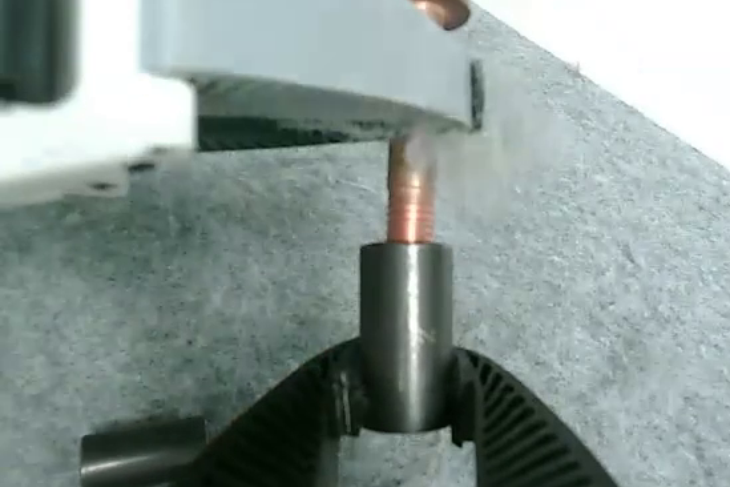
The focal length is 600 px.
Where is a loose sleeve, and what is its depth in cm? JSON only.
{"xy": [140, 455], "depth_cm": 17.1}
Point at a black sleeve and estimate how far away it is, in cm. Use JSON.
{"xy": [406, 304], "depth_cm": 11.2}
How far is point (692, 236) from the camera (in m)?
0.360
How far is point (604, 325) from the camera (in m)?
0.283
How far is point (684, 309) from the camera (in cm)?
30.9
